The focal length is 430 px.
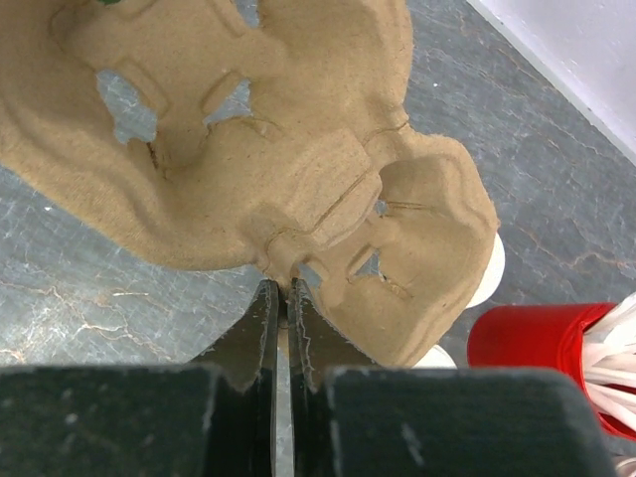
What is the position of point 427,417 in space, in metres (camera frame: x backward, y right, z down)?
(-0.032, 0.008, 0.013)

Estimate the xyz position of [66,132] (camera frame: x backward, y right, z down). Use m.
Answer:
(-0.090, -0.055, -0.023)

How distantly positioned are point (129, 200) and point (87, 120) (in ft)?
0.07

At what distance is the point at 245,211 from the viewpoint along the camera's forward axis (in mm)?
120

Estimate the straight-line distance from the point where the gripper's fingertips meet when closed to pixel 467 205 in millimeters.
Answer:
72

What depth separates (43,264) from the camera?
0.40 m

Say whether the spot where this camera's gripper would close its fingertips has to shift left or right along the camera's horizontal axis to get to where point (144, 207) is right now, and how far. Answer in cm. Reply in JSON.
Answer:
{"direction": "left", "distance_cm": 3.2}

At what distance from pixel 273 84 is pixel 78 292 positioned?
1.199 feet

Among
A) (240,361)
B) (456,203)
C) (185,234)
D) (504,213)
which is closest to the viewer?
(240,361)

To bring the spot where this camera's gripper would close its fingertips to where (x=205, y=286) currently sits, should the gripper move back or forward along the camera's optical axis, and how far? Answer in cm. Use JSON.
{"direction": "forward", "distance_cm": 28.1}

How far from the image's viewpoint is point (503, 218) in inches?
20.44

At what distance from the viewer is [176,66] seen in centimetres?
11.5

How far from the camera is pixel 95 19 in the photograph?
10.1cm

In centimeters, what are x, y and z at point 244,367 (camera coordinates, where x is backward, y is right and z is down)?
(-7.5, -1.3, 2.3)

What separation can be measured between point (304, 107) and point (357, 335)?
3.41 inches

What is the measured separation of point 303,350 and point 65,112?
0.07 m

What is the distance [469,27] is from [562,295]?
1.147 feet

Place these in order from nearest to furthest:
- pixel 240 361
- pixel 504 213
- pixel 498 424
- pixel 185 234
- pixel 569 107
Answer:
pixel 498 424 → pixel 240 361 → pixel 185 234 → pixel 504 213 → pixel 569 107

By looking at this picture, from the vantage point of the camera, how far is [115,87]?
444 millimetres

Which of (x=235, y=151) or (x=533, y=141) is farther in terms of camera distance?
(x=533, y=141)

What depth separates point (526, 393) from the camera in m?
0.03

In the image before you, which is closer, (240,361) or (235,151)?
(240,361)

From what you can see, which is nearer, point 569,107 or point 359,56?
point 359,56

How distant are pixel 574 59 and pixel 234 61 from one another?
578 millimetres

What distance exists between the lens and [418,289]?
16.3cm

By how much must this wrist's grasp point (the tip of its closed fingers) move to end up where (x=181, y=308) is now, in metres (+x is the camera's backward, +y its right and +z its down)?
(-0.272, -0.125, 0.053)

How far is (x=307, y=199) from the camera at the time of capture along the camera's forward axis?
12.3 centimetres
